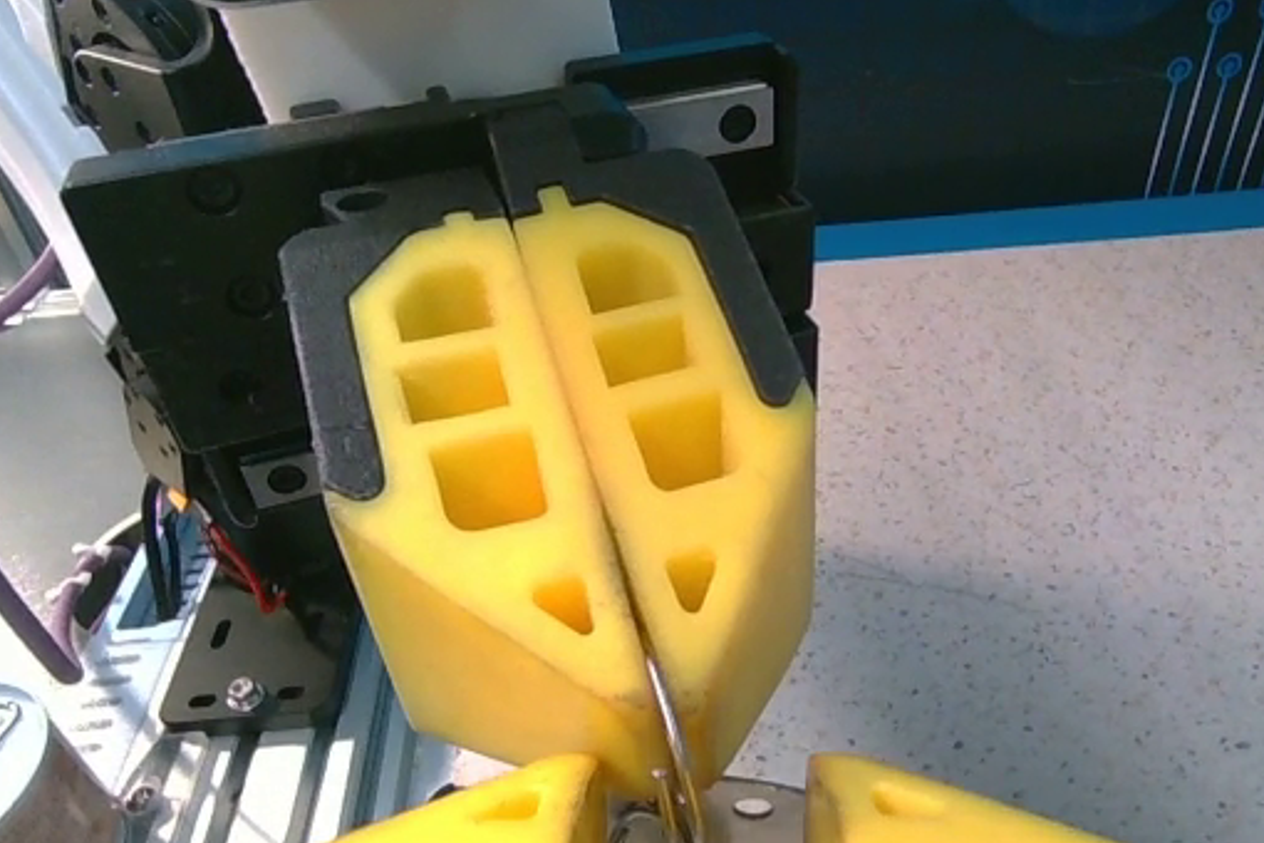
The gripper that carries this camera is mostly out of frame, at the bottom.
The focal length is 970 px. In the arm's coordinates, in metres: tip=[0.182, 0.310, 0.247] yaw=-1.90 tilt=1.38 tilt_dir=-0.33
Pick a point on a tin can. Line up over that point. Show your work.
Tin can: pixel (6, 829)
Going straight down, the gripper lands at: (704, 804)
Offset right in the image ≈ -0.210 m
Offset up in the image ≈ 0.105 m (measured parallel to the ground, though from here the point appears below the landing spot)
Image right, in the arm's axes = (cos(yaw), sin(yaw)) = (cos(-1.90), sin(-1.90)) = (-0.323, -0.946)
Image up, in the arm's axes = (-sin(yaw), cos(yaw)) = (0.946, -0.323)
Move = offset right * image right + offset up * image up = -0.210 * (-0.323, -0.946) + 0.105 * (0.946, -0.323) = (0.167, 0.165) m
New position = tip + move = (0.182, 0.310) + (0.167, 0.165) = (0.349, 0.475) m
Distance to move = sqrt(0.167^2 + 0.165^2) = 0.235 m
Lined up before the move (within 0.02 m)? 0.235 >= 0.02, so no
